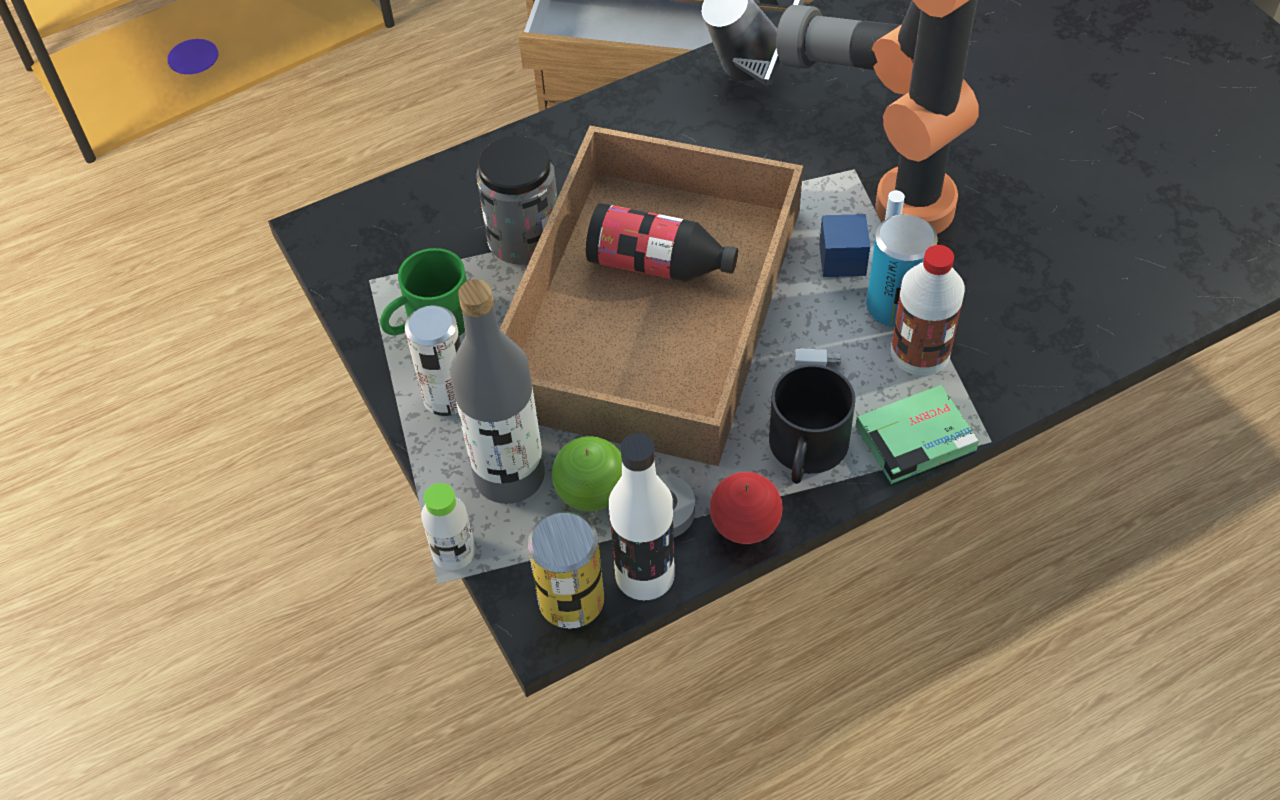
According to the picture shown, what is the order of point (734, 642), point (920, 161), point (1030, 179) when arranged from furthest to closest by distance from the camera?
point (734, 642) > point (1030, 179) > point (920, 161)

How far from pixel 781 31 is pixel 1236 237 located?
1.922ft

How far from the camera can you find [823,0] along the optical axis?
202.6 centimetres

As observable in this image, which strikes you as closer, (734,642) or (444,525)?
(444,525)

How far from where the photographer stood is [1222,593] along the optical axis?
2260 mm

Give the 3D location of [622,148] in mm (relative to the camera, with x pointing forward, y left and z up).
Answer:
(1798, 21, 300)

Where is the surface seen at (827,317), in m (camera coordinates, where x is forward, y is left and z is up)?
(1.709, -0.213, 0.094)

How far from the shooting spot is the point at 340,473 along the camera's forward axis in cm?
243.6

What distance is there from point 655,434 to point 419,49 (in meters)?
1.682

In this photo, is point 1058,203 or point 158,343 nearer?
point 1058,203

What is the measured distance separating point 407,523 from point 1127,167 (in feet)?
3.947

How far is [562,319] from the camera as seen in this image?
1716 mm

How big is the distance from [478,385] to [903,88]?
26.13 inches

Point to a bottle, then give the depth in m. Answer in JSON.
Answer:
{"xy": [495, 403], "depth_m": 1.432}

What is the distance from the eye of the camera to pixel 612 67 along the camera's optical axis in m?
2.533

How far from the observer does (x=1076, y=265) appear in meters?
1.743

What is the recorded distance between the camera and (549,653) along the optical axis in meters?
1.477

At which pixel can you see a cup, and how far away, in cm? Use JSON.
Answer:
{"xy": [739, 33], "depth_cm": 182.5}

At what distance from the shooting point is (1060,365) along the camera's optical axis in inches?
65.38
